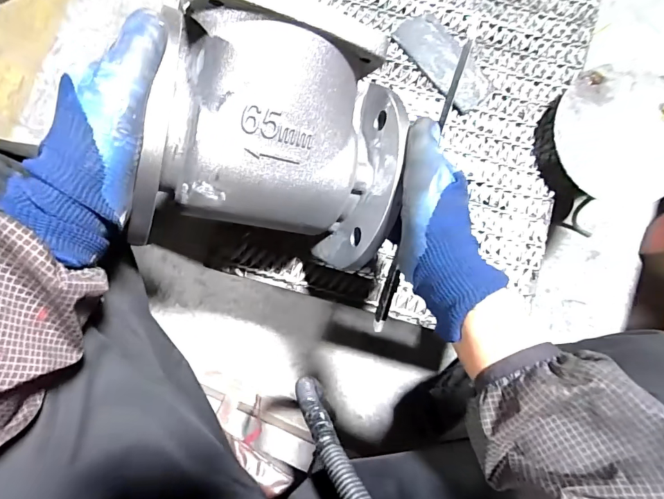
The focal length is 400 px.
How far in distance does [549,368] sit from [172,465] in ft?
0.89

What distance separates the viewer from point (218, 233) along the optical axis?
456 mm

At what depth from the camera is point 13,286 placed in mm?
192

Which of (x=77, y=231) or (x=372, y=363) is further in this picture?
(x=372, y=363)

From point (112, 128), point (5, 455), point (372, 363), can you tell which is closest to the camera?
point (112, 128)

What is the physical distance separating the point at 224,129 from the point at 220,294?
0.43 m

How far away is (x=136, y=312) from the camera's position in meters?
0.33

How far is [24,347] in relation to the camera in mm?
197

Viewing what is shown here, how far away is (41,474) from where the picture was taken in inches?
9.56

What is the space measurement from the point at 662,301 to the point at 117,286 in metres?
0.78

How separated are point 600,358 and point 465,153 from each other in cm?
32.6

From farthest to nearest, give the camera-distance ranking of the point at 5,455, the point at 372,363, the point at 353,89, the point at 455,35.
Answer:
the point at 372,363 > the point at 455,35 > the point at 353,89 > the point at 5,455

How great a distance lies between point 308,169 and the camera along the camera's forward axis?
1.030 feet

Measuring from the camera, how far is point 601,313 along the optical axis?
2.356 feet

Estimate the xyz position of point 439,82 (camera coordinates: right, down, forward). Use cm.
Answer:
(13.4, -20.9, 50.3)

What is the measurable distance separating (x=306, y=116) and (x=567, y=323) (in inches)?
25.49

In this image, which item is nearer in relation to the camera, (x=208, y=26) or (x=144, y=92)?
(x=144, y=92)

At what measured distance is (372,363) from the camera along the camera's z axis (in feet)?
2.24

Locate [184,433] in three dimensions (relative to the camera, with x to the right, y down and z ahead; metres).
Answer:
(-0.121, 0.149, 0.325)

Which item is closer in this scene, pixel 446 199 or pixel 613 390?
pixel 613 390

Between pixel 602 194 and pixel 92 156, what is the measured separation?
770 millimetres

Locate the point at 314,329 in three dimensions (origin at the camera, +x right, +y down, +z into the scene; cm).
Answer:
(-3.0, 13.3, 67.3)

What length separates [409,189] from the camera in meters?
0.30
